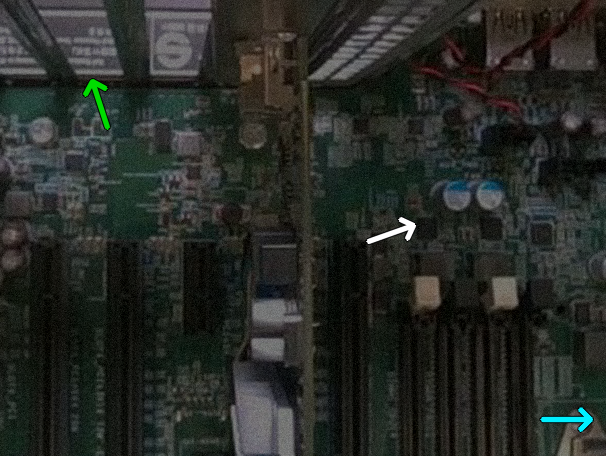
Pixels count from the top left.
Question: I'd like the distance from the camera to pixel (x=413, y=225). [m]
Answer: 0.236

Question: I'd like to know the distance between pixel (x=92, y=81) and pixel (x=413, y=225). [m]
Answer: 0.100

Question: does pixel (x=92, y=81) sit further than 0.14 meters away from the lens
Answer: yep

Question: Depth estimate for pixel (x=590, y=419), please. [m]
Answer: 0.244

